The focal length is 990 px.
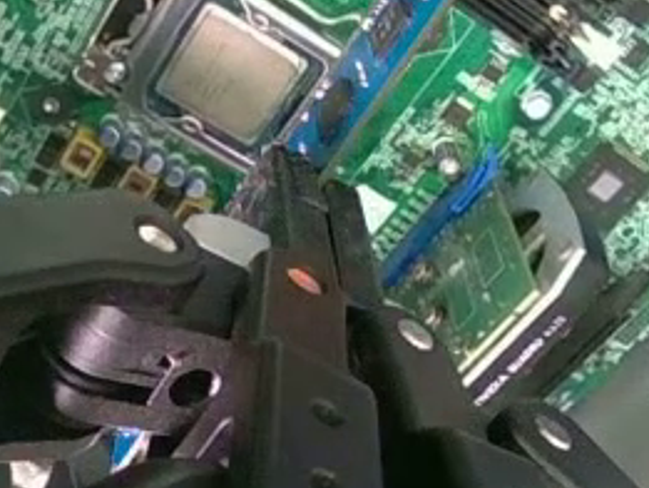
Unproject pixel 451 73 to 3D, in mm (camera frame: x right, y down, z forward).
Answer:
(34, -47, 279)

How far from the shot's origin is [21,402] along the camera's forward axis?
106mm

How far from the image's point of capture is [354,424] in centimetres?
9.4

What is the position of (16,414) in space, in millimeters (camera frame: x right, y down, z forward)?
(-34, 19, 105)

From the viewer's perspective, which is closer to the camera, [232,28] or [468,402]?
[468,402]

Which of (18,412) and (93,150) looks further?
(93,150)

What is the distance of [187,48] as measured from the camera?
0.878 ft

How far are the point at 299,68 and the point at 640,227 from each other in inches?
4.45

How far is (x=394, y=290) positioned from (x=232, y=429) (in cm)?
20.1

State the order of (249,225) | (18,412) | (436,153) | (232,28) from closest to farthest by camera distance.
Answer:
(18,412), (249,225), (232,28), (436,153)

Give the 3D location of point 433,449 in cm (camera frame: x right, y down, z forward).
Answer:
(1.1, 2.1, 10.3)

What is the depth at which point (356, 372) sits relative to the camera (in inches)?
4.86

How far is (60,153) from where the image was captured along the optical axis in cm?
28.6

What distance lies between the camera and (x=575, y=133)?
287 millimetres

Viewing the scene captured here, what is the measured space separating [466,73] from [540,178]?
3.8cm

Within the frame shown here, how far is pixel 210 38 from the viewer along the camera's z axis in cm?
26.6

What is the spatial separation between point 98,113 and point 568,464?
0.658 ft

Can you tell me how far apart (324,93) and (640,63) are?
0.13m

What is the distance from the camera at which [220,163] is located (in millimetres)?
290

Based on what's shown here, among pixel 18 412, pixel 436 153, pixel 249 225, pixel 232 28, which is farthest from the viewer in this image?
pixel 436 153

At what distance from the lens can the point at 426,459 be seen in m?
0.10

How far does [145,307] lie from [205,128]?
17.4 centimetres

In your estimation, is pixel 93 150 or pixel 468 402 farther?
pixel 93 150
